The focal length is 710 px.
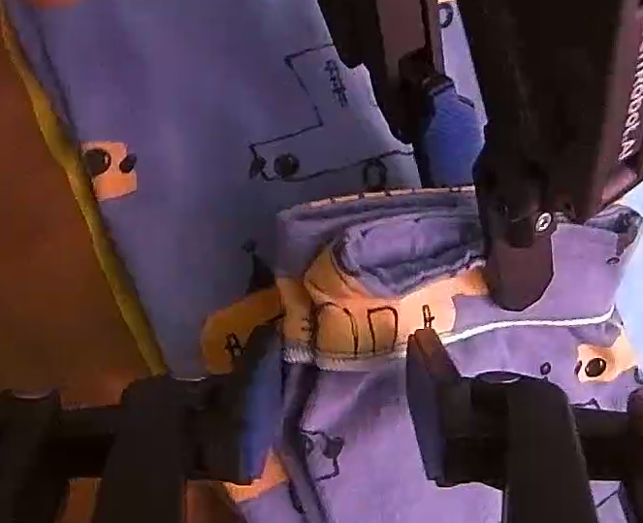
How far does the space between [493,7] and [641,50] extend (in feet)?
0.096

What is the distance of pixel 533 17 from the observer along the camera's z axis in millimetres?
119

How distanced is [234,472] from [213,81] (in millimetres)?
121

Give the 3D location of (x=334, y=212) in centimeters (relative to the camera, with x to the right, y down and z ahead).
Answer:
(0.3, -1.2, 17.1)

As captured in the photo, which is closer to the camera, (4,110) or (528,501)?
(528,501)

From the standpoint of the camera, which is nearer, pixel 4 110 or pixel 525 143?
pixel 525 143

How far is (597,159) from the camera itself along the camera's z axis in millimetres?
127

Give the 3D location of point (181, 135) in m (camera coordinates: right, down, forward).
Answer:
(-0.035, -0.031, 0.178)

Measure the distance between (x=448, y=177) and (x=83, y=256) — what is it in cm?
9.5

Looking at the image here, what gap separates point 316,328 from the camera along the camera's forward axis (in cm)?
16.1

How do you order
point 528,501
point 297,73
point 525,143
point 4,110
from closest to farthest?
point 528,501, point 525,143, point 4,110, point 297,73

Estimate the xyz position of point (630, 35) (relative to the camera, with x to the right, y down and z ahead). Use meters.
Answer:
(0.051, -0.036, 0.107)

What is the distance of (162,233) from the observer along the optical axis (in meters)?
0.169

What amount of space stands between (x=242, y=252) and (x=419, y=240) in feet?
0.140

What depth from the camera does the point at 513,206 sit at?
0.490 ft

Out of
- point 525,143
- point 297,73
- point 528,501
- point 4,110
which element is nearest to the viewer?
point 528,501

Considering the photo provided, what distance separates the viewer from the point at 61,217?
0.526 ft

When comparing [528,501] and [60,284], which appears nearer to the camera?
[528,501]

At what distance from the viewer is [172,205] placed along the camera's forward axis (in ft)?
0.566

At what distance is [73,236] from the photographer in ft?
0.525

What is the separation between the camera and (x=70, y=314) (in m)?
0.153

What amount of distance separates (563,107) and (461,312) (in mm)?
63
